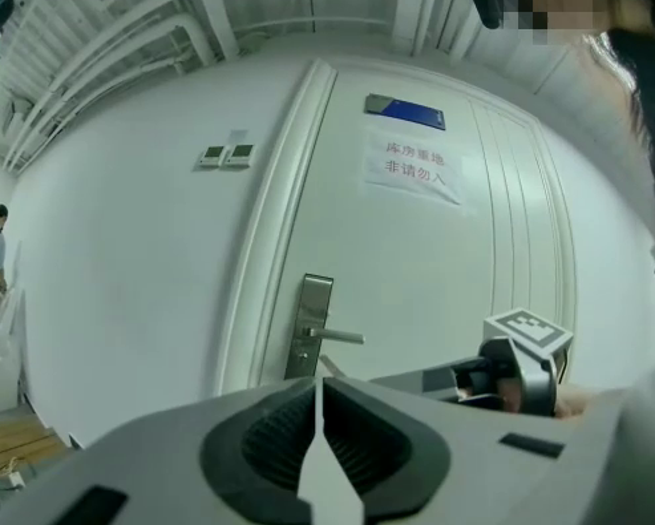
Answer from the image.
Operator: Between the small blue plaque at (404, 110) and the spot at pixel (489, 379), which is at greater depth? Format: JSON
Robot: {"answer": "small blue plaque at (404, 110)"}
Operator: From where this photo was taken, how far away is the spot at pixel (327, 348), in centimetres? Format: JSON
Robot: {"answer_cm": 44.6}
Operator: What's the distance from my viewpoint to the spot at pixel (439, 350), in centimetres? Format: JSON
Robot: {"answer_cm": 43.6}
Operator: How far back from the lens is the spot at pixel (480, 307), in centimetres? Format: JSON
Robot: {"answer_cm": 45.6}
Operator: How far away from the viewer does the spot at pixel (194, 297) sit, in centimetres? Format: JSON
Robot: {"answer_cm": 48.2}
